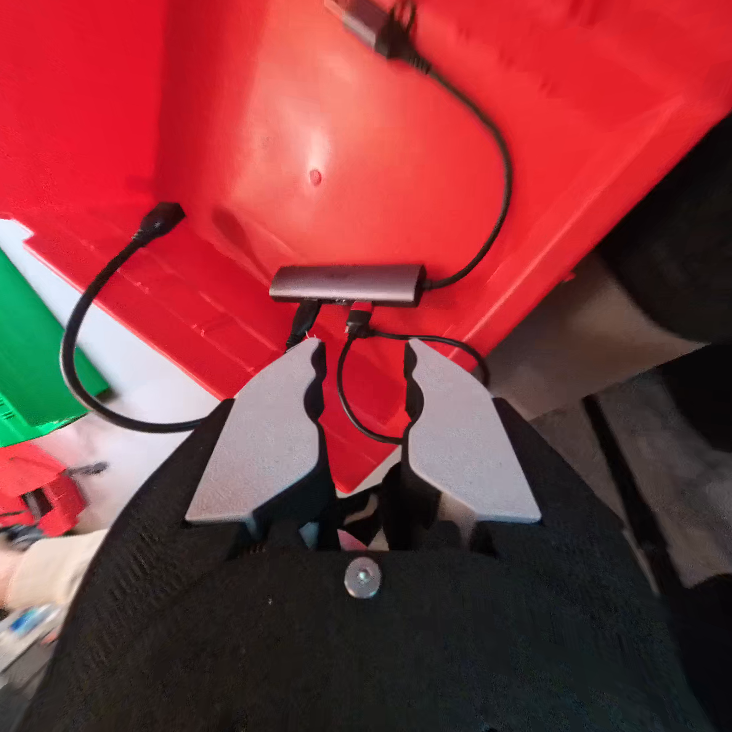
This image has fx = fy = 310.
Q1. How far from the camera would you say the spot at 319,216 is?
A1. 211 millimetres

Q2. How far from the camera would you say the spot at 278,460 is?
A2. 74 millimetres

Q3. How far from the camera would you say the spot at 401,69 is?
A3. 161 millimetres

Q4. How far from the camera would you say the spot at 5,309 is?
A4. 395 millimetres

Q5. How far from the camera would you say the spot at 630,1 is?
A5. 84 millimetres

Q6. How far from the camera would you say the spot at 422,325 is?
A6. 216 millimetres

